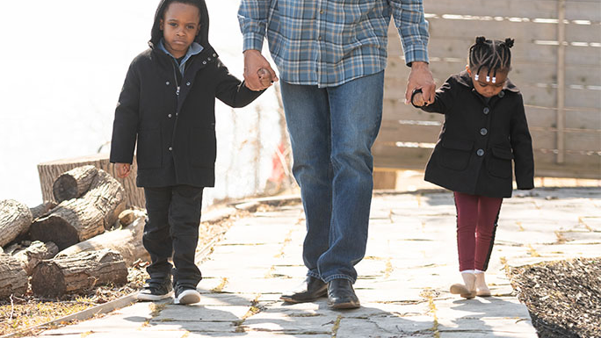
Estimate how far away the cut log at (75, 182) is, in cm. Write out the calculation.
Opposite edges: (52, 190), (97, 173)
Actual size ≈ 32.5 cm
Size in the image = √((97 - 52)² + (190 - 173)²) = 48 px
Focal length ≈ 1850 px
Distance = focal length × actual size / size in the image = 1850 × 32.5 / 48 = 1252.6 cm
